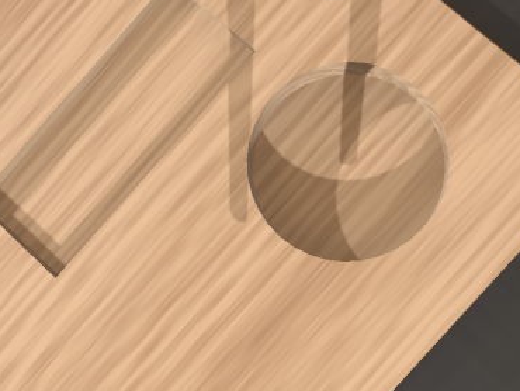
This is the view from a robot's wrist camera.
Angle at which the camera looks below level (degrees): 79°
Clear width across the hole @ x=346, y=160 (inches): 2.1 in
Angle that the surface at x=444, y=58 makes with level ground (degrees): 0°
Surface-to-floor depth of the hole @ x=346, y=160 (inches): 0.4 in
